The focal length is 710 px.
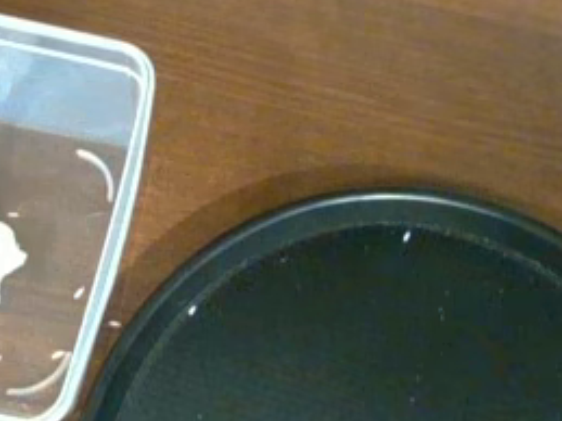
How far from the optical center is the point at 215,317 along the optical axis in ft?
1.289

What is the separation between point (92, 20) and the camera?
45.7 cm

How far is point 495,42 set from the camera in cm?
49.4

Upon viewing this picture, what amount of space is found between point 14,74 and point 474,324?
0.292m

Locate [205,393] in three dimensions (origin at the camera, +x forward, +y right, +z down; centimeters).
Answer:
(37.9, -4.1, 9.8)

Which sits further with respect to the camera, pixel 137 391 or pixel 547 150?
pixel 547 150

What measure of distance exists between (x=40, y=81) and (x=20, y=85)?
0.047 feet

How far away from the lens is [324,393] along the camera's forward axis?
0.389 metres

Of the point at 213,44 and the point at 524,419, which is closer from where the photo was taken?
the point at 524,419

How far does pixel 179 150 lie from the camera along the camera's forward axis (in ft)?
1.416

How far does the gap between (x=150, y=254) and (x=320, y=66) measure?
0.169 meters

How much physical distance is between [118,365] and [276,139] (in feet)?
0.555

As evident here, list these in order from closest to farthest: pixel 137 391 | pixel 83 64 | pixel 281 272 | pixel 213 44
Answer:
pixel 83 64 → pixel 137 391 → pixel 281 272 → pixel 213 44

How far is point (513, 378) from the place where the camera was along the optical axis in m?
0.406

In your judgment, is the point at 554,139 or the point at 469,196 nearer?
the point at 469,196

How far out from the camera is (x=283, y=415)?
38.1cm

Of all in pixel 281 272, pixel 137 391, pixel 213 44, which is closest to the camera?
pixel 137 391

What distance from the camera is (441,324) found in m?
0.412

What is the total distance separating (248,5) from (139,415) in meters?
0.276

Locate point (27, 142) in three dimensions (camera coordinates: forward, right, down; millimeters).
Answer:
(415, -154, -41)

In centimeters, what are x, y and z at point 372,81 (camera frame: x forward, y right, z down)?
(46.9, 5.9, -8.5)

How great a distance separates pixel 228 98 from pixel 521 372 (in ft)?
0.779

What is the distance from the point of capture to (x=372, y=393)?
1.288 feet
